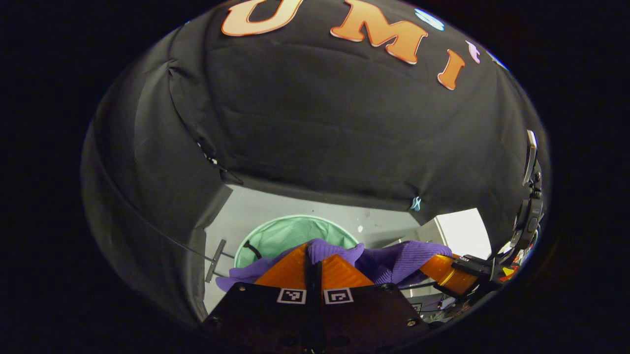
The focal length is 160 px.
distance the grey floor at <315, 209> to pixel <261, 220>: 36 cm.
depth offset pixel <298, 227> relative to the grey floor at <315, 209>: -52 cm.
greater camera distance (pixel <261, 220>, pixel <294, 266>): Pixel <261, 220>.
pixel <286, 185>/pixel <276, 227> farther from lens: Pixel <286, 185>.
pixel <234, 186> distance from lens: 97 cm.
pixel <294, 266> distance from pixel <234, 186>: 102 cm.
